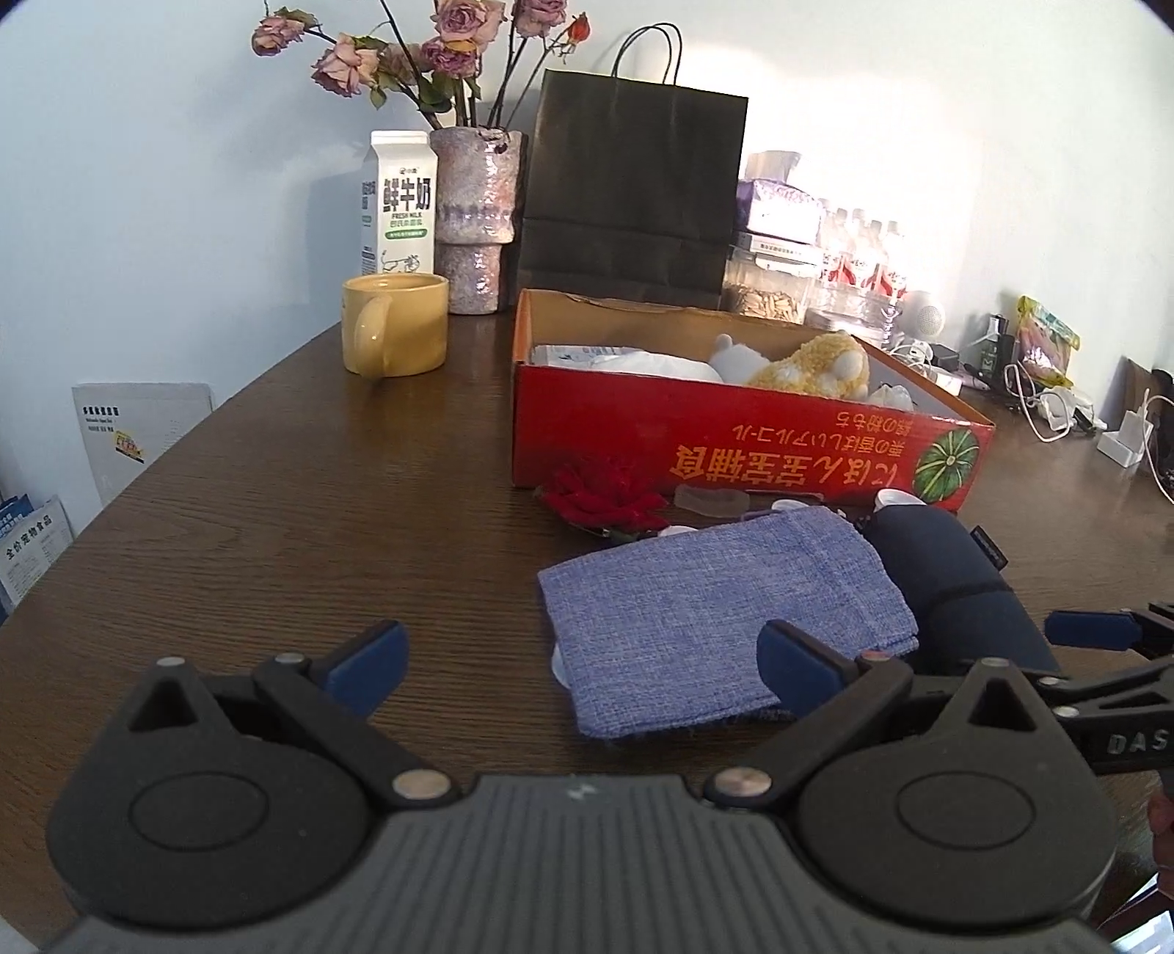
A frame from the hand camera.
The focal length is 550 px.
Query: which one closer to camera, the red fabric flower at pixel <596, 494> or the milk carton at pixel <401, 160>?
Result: The red fabric flower.
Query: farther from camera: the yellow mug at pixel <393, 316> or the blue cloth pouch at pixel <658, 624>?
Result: The yellow mug.
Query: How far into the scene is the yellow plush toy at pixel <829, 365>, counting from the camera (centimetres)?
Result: Approximately 33.8 cm.
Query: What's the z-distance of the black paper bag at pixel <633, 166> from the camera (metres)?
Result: Approximately 0.569 m.
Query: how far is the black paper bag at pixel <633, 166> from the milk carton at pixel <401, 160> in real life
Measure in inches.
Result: Approximately 10.6 in.
